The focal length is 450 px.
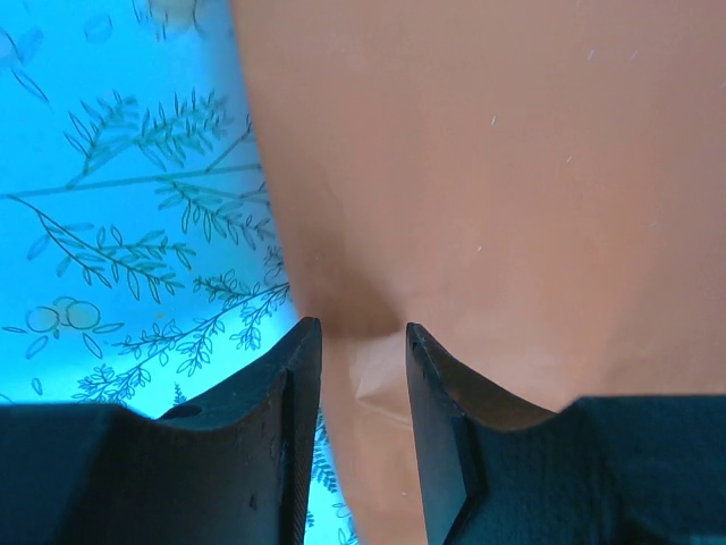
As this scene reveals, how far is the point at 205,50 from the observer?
0.14m

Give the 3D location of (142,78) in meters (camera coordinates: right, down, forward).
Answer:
(-0.065, -0.059, 0.133)

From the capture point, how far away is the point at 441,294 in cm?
18.1

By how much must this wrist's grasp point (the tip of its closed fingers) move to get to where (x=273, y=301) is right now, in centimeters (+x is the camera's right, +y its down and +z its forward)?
(-3.3, -0.8, 1.9)

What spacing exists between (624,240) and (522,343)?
0.07 meters

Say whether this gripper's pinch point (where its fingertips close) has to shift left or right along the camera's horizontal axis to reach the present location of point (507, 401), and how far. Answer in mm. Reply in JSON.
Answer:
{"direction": "right", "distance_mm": 26}

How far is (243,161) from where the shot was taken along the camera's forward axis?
0.15 metres

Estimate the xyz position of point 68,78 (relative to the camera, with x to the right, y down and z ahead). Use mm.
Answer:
(-82, -55, 125)

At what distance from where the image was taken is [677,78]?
17.6 cm

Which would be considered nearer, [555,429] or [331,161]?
[555,429]

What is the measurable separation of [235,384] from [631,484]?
0.08 meters

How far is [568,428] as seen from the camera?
38mm

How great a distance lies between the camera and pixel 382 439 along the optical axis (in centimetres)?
19.7

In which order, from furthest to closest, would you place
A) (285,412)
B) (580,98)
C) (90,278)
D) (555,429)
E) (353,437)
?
(353,437)
(580,98)
(90,278)
(285,412)
(555,429)

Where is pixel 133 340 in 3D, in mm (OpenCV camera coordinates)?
(-75, 22, 148)

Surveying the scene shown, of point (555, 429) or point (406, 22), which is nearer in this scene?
point (555, 429)

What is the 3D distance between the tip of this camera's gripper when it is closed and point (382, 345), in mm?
34

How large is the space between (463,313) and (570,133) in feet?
0.28

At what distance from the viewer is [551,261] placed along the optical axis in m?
0.19

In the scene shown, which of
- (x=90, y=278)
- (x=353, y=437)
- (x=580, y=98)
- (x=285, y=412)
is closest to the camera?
(x=285, y=412)

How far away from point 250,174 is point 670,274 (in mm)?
197

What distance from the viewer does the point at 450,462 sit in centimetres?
7.3

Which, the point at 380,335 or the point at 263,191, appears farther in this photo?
the point at 380,335

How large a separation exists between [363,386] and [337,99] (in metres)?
0.11

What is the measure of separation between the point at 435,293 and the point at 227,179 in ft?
0.29

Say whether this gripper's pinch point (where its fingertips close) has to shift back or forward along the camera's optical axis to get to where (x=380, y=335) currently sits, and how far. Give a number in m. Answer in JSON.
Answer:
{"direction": "forward", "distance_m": 0.029}

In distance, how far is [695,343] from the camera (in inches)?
8.41
